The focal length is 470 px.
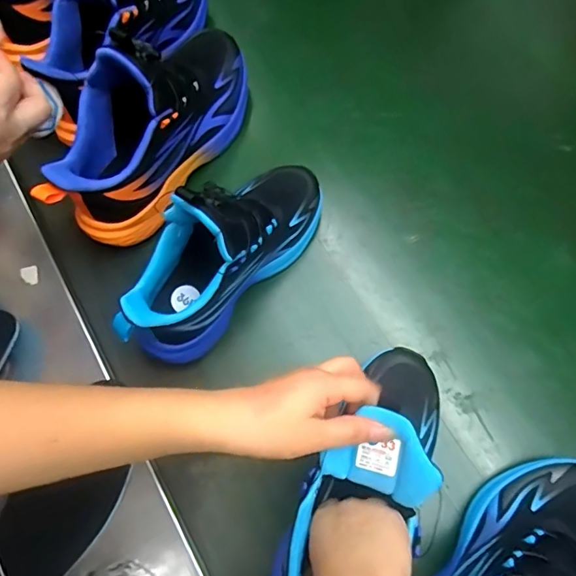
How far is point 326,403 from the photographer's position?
316mm

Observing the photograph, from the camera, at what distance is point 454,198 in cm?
50.0

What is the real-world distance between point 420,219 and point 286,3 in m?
0.352

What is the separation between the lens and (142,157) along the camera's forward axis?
424 mm

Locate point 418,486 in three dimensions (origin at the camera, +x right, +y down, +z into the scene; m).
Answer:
(0.088, 0.133, 0.317)

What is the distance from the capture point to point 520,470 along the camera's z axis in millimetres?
399

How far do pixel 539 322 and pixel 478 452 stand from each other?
0.463 ft

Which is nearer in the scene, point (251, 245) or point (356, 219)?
point (251, 245)

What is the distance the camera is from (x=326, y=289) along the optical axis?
47.6 cm

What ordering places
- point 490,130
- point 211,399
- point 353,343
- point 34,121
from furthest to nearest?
point 490,130 > point 353,343 > point 34,121 > point 211,399

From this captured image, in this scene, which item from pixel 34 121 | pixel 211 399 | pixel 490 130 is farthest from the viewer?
pixel 490 130

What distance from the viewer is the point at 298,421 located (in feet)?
0.980

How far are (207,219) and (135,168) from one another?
0.410 feet

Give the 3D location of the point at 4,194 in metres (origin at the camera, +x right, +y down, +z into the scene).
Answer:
(-0.348, -0.115, 0.581)

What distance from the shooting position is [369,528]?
305 millimetres

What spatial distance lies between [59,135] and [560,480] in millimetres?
561

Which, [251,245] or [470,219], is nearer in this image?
[251,245]

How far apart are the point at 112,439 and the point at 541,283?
41.7 centimetres

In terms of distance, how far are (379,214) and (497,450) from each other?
25.2 centimetres

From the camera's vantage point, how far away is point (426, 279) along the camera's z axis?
0.478 metres

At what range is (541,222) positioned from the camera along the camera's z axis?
49.5 cm

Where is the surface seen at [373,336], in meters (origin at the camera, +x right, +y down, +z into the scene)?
(0.083, 0.047, 0.459)

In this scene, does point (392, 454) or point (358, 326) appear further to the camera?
point (358, 326)
